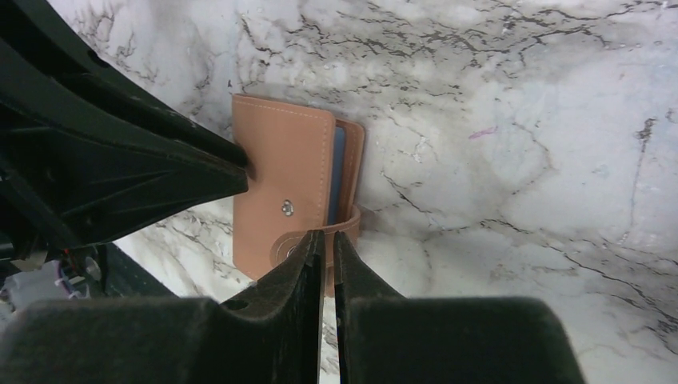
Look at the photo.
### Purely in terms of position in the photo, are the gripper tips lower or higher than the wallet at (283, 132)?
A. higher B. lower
B

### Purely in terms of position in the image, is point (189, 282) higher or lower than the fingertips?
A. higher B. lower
B

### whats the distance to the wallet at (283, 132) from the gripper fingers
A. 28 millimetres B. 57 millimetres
B

